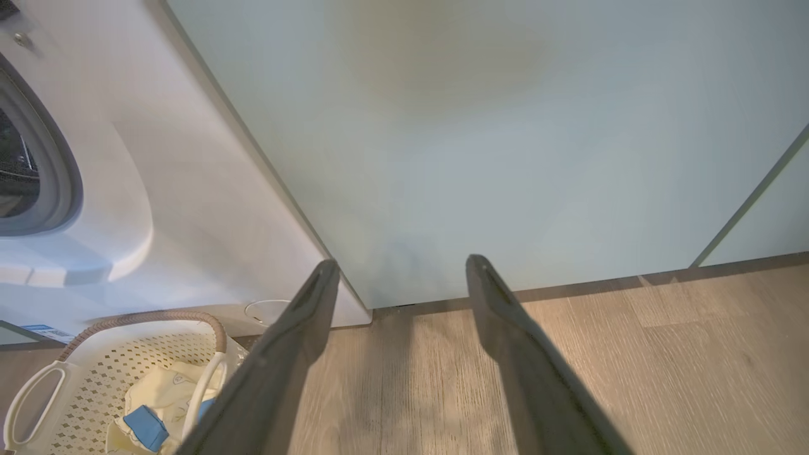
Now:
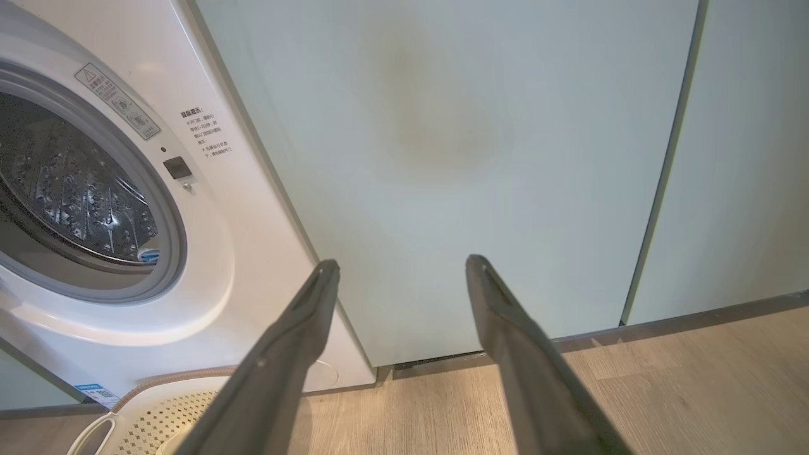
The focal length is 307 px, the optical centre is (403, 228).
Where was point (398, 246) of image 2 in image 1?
[401, 152]
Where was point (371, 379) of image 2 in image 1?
[367, 319]
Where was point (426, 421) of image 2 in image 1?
[432, 369]
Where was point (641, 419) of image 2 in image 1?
[695, 378]
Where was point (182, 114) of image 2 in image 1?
out of view
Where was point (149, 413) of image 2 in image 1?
[108, 357]
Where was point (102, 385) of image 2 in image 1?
[51, 325]
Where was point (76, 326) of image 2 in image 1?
out of view
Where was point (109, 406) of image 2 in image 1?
[72, 343]
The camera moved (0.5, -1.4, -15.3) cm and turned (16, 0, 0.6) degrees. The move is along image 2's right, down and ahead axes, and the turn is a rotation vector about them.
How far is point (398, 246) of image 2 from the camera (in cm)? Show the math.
Same point in image 1: (401, 152)
Lens distortion: small
With the camera's turn undone = (401, 152) rotated by (-16, 0, -0.6) degrees = (401, 239)
Disparity in y = 239 - 246 = -7 px, too small to triangulate
Depth by eye ~ 38.4 cm
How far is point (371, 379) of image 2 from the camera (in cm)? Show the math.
Same point in image 1: (367, 319)
Lens distortion: small
With the camera's turn undone = (367, 319) rotated by (-16, 0, -0.6) degrees = (364, 424)
Disparity in y = 424 - 379 = 45 px
Pixels from centre = 424 - 228 = 196 px
Depth = (focal length * move down - pixels from centre * move ahead) / disparity = (307 * (-1.4) - 196 * (-15.3)) / 45 = (-429.8 - (-2998.8)) / 45 = 2569 / 45 = 57.1 cm
